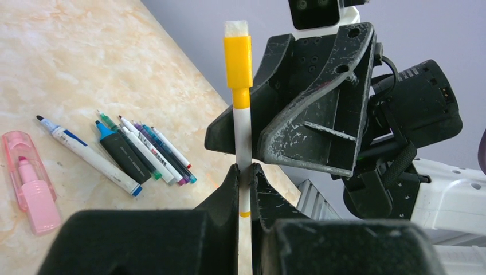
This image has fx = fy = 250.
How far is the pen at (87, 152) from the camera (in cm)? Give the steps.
Real size ≈ 14.1 cm
Edge pixels: (37, 115), (139, 192)
Size in pixels = √((139 − 37)² + (192 − 115)²) = 128 px
Distance = focal length × real size / size in pixels = 250 × 14.1 / 128 = 27.5 cm
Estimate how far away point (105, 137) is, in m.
0.307
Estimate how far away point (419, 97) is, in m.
0.208
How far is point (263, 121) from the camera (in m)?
0.166
